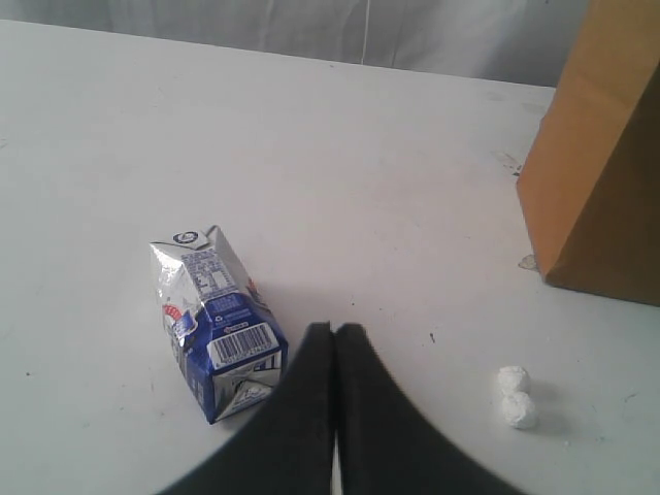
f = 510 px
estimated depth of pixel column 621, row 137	302 mm
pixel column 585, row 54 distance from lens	369 mm
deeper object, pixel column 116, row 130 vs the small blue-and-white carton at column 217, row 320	Pixel column 116, row 130
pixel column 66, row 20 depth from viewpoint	719 mm
